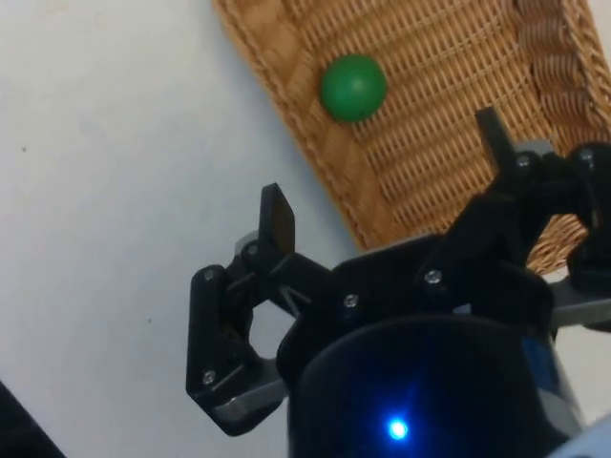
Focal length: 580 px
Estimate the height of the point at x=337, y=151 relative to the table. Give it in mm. roughly 40 mm
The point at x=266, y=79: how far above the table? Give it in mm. roughly 63 mm
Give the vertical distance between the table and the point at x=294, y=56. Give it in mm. roughly 29 mm
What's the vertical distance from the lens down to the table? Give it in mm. roughly 419 mm
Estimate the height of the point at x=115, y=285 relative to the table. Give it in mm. roughly 0 mm
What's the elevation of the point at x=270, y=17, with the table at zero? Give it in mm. roughly 31 mm
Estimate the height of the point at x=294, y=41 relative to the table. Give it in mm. roughly 19 mm
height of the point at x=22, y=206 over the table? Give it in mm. roughly 0 mm
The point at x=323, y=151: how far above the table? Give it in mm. roughly 58 mm
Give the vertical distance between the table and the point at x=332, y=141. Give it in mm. roughly 41 mm
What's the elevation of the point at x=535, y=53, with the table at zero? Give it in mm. roughly 17 mm
